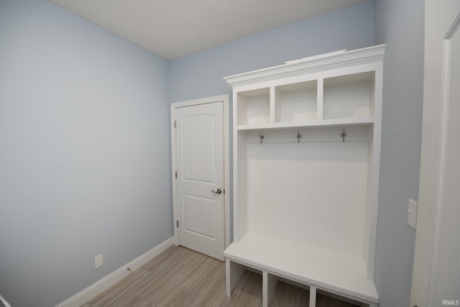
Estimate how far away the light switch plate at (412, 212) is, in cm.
72.2
